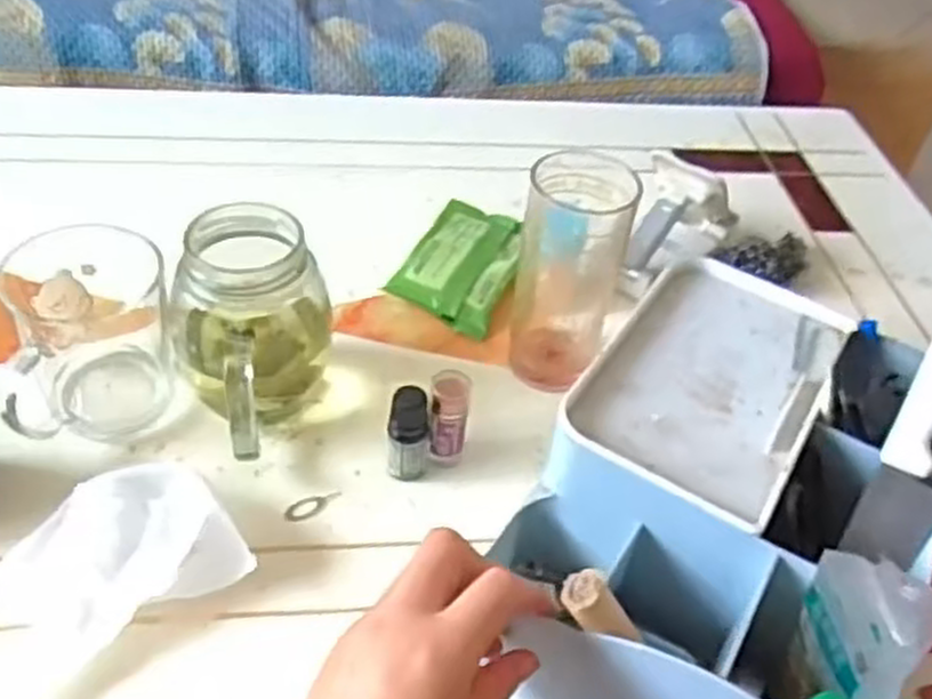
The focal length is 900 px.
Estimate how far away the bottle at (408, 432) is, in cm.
52.1
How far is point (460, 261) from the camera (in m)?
0.665
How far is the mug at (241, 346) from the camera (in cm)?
53.1
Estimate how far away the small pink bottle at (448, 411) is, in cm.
53.1
